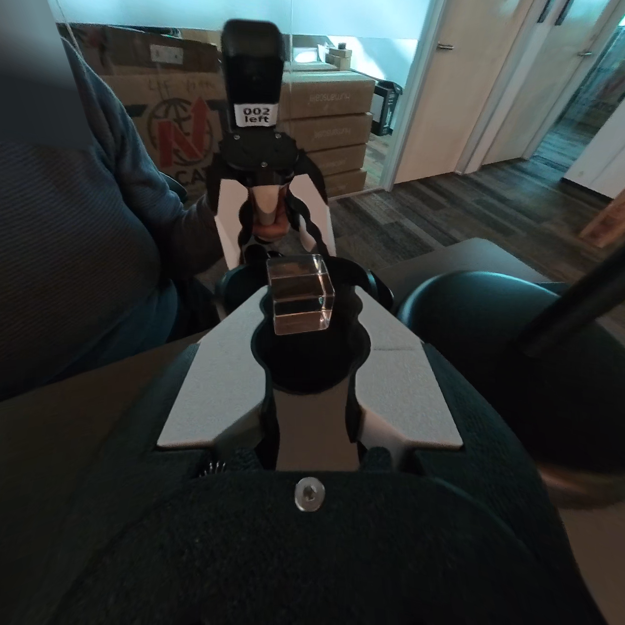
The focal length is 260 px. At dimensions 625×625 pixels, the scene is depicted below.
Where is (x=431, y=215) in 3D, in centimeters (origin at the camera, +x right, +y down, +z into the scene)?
(96.3, -78.9, 212.8)

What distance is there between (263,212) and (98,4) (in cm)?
149.3

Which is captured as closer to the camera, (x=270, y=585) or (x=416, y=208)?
(x=270, y=585)

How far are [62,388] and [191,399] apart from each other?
0.245 metres

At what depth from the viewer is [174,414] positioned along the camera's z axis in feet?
0.228

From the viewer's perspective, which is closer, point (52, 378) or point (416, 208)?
point (52, 378)

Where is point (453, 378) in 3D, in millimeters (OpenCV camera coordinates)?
(43, 20, 79)

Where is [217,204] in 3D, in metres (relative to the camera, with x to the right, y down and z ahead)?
(-0.083, -0.095, 0.229)

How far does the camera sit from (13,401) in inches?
8.61

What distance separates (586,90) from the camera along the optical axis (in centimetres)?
334.2

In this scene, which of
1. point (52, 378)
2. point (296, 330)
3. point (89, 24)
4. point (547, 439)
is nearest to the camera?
point (296, 330)

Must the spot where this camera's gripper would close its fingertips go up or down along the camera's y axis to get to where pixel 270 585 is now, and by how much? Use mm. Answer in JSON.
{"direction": "down", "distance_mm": 55}

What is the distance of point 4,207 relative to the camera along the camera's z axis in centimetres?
22.5

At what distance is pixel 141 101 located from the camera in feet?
4.238

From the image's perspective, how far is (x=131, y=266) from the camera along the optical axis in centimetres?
34.1

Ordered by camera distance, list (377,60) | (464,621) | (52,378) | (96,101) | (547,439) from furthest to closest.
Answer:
1. (377,60)
2. (52,378)
3. (96,101)
4. (547,439)
5. (464,621)

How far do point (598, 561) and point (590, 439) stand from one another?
7.8 centimetres

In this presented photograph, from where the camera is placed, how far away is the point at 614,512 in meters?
0.199

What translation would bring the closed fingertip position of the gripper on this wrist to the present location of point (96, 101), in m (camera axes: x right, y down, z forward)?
(-0.231, -0.213, 0.128)

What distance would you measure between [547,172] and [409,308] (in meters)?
3.923

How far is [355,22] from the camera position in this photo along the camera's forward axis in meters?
1.424

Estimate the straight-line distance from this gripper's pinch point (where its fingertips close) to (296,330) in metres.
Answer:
0.027

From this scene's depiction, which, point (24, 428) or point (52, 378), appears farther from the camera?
point (52, 378)

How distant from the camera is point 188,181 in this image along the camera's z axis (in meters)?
1.655

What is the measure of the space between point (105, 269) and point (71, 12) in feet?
4.662

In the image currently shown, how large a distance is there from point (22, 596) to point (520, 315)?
1.451 feet

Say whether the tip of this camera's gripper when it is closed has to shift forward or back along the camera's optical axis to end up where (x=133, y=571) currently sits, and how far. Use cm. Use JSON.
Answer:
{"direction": "back", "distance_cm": 11.2}
